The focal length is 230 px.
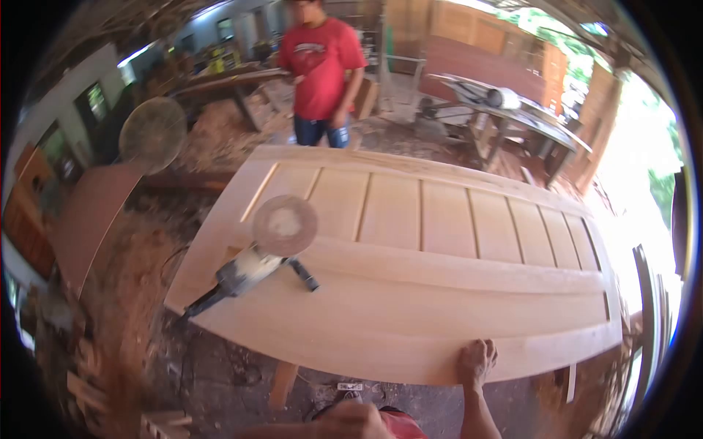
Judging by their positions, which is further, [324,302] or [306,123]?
[306,123]

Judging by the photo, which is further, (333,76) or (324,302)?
(333,76)

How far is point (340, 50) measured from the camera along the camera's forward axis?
1020mm

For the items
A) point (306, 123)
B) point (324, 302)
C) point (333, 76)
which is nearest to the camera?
point (324, 302)

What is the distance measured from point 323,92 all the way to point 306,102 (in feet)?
0.463

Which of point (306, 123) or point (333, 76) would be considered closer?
point (333, 76)

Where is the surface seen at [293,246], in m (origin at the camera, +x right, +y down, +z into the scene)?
(-0.133, 0.060, 0.561)

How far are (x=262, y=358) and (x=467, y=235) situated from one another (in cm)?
138.1

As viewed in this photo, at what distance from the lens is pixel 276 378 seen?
54.2 cm

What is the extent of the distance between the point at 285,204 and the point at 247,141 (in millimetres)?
2498

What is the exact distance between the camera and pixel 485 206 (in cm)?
81.2

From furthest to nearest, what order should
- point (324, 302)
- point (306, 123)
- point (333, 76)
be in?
point (306, 123), point (333, 76), point (324, 302)

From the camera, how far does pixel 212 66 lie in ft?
9.455

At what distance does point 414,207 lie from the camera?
2.677 ft

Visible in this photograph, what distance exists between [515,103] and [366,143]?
1.842 meters

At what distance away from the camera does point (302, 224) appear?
57.8 centimetres

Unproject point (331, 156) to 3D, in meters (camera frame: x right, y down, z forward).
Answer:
(-0.067, -0.304, 1.000)

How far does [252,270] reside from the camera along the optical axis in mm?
572

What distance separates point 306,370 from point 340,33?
204.3 centimetres

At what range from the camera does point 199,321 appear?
1.825 feet

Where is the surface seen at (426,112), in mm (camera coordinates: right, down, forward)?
(1081, -1490, 2625)

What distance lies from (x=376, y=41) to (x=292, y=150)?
7.206ft

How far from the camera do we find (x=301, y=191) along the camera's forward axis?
2.891 feet
